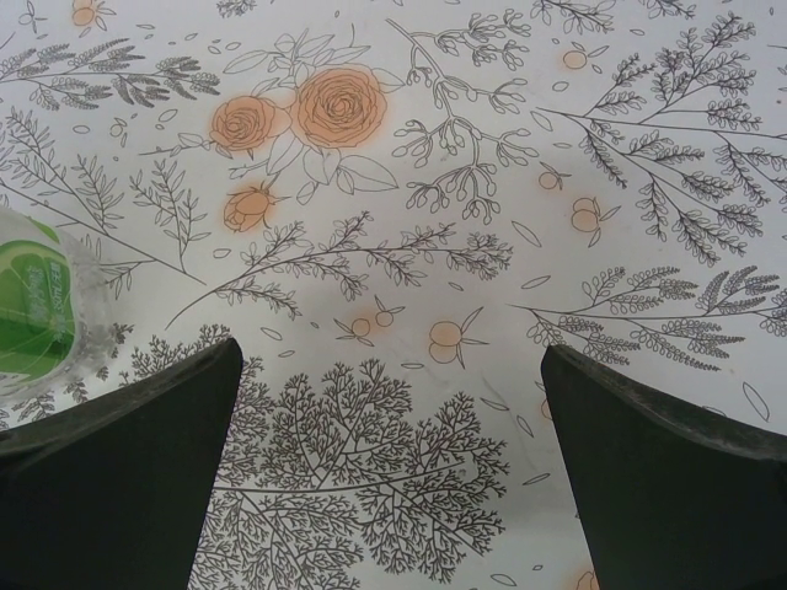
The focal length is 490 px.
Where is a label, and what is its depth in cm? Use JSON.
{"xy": [37, 310], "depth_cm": 14.5}
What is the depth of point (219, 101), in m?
0.206
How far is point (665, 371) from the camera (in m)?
0.161
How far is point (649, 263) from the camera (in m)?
0.170
